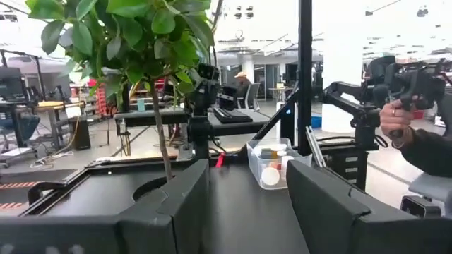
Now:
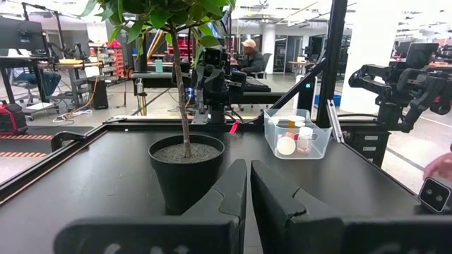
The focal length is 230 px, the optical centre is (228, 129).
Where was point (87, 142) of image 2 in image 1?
[68, 189]
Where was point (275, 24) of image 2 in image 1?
[252, 54]
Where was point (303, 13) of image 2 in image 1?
[277, 44]
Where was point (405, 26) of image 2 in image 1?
[369, 50]
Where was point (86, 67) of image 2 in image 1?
[67, 108]
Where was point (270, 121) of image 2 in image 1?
[253, 153]
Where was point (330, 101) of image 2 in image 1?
[308, 127]
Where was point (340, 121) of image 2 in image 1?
[320, 146]
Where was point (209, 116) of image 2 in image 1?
[193, 151]
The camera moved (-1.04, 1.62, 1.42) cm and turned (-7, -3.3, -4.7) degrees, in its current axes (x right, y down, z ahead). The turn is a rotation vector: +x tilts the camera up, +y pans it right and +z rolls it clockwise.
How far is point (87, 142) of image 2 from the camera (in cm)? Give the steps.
Match in image 1: (68, 189)
Lens distortion: small
With the camera's turn undone = (68, 189) rotated by (7, 3.3, 4.7) degrees = (87, 146)
Disparity in y = 146 − 142 = 4 px, too small to triangulate
Estimated depth ≈ 64.2 cm
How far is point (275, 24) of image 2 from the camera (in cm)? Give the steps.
Match in image 1: (252, 54)
Lens distortion: small
With the camera's turn undone = (252, 54) rotated by (7, 3.3, 4.7) degrees = (275, 24)
Disparity in x = 275 − 275 = 0 px, too small to triangulate
Estimated depth ≈ 409.2 cm
